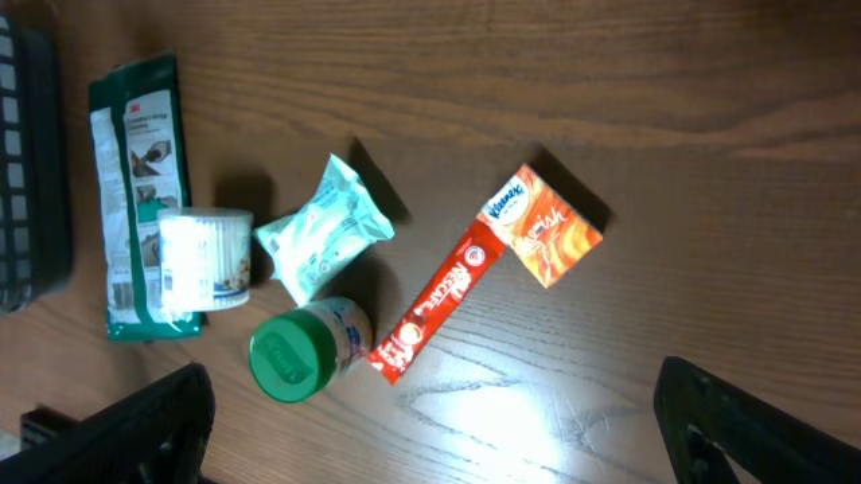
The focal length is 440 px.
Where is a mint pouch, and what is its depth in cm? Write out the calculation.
Position in the image: (136, 127)
Edge pixels: (128, 64), (155, 339)
Apparent size = sqrt((155 - 128)^2 + (339 - 64)^2) = 276 px
Physical size: about 30.1 cm
Distance from the camera = focal length * physical size / apparent size = 440 * 30.1 / 276 = 48.0 cm
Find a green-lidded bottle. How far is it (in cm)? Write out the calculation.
Position in the image: (312, 340)
Edge pixels: (256, 378), (362, 311)
Apparent size = sqrt((362 - 256)^2 + (378 - 311)^2) = 125 px
Physical size: about 9.5 cm
Distance from the camera = focal length * physical size / apparent size = 440 * 9.5 / 125 = 33.4 cm
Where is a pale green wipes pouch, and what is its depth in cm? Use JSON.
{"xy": [312, 241], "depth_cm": 36.5}
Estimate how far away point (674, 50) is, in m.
0.285
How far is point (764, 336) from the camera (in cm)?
27.7
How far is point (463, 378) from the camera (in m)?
0.357
